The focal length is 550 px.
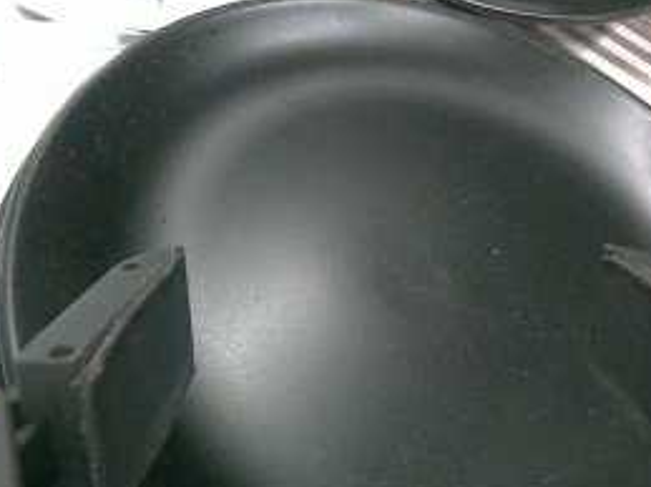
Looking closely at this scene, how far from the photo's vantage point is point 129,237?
5.46 inches

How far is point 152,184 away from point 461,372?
9.6 cm

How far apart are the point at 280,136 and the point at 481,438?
10.6 cm

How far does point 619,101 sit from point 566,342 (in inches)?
3.90

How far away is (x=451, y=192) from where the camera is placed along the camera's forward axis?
6.92 inches

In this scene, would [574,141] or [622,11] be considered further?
[622,11]

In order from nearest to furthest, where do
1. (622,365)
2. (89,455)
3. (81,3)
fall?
1. (89,455)
2. (622,365)
3. (81,3)

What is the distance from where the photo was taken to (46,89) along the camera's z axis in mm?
190

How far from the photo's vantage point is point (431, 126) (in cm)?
19.1

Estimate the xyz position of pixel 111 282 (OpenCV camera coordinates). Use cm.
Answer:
(-3.2, 0.6, 8.2)

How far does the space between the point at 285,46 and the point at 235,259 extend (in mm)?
84

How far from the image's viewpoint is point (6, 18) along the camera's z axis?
0.21 metres

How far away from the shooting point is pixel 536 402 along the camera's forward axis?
0.14 metres

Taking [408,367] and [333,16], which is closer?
[408,367]

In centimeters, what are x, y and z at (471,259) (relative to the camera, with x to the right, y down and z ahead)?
(4.3, 0.5, 16.2)

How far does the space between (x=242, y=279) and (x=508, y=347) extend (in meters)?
0.07

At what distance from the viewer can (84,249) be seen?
0.417ft

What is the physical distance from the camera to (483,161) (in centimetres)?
18.6

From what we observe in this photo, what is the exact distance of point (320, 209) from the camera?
162mm

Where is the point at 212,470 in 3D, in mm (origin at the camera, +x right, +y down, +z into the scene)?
(-20, 40, 97)

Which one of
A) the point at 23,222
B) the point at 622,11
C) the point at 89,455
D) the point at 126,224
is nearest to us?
the point at 89,455

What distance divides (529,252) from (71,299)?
0.420 feet

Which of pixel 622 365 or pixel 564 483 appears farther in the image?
pixel 564 483
